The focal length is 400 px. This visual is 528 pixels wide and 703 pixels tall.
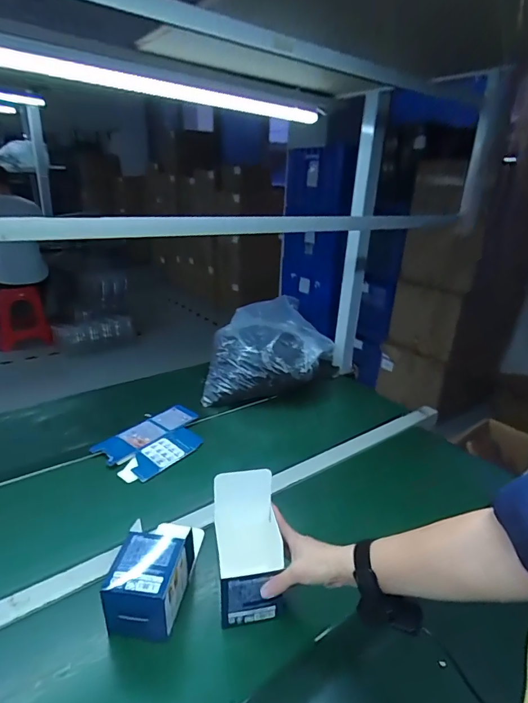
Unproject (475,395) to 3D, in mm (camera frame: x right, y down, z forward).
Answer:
(1228, 253, 2342)

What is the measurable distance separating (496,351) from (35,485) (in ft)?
7.640

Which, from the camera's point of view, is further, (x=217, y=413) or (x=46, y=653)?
(x=217, y=413)

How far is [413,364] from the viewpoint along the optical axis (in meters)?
2.285

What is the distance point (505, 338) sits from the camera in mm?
2254

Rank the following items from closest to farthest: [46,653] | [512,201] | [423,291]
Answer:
1. [46,653]
2. [512,201]
3. [423,291]

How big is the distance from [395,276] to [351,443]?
1.671 meters

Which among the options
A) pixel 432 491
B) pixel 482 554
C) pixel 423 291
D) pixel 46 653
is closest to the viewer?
pixel 482 554

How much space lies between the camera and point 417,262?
7.217 feet

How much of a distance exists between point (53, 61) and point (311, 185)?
2.197m

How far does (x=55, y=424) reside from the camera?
966mm

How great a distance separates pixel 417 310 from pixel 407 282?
0.172 meters

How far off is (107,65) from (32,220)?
55.4 centimetres

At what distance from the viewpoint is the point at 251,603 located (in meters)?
0.526

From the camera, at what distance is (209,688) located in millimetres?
469

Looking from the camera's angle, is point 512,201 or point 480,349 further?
point 480,349

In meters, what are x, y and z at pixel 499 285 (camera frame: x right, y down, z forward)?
(1.175, -0.331, 2.021)

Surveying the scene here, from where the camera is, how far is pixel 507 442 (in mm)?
1338

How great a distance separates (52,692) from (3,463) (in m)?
0.550

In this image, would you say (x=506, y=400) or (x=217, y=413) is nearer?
(x=217, y=413)

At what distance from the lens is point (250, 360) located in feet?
3.417

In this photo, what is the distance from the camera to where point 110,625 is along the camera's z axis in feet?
1.679

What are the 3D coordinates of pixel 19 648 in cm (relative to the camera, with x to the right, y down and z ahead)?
(-30.6, 37.3, 50.6)
